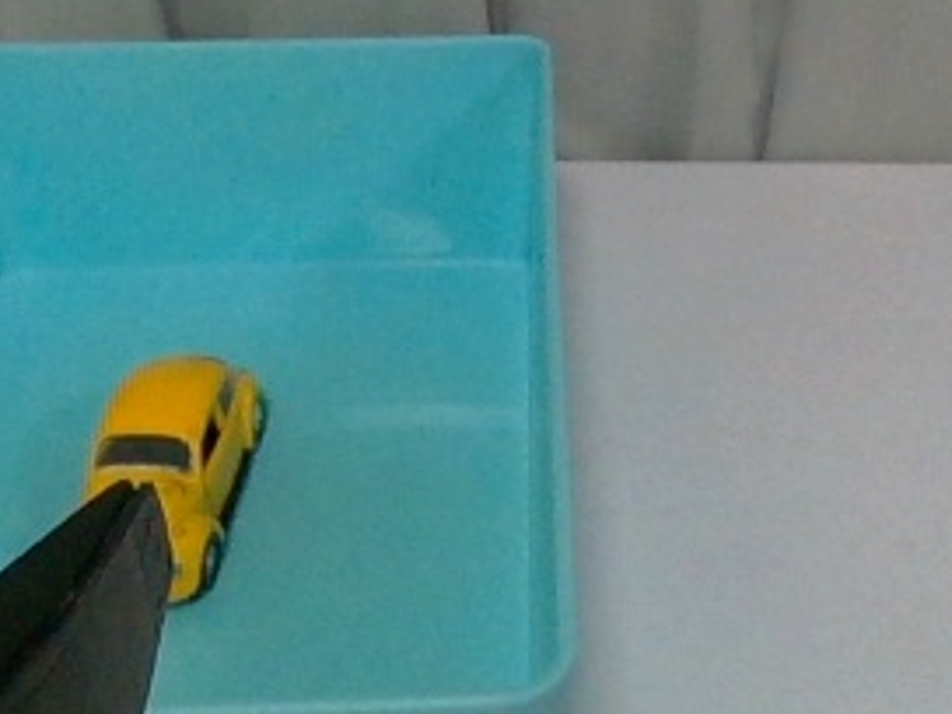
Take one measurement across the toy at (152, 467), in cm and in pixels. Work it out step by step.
True size ≈ 4.7 cm
Opposite edges: (95, 448), (235, 495)
Size in the image = √((235 − 95)² + (495 − 448)²) = 148 px
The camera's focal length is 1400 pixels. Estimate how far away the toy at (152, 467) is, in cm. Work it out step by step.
Depth = focal length × true size / size in the image = 1400 × 4.7 / 148 = 44.5 cm
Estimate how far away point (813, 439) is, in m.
0.494
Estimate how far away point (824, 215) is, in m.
0.643
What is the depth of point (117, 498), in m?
0.094
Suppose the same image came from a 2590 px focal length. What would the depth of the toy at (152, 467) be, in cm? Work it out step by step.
Depth = focal length × true size / size in the image = 2590 × 4.7 / 148 = 82.2 cm
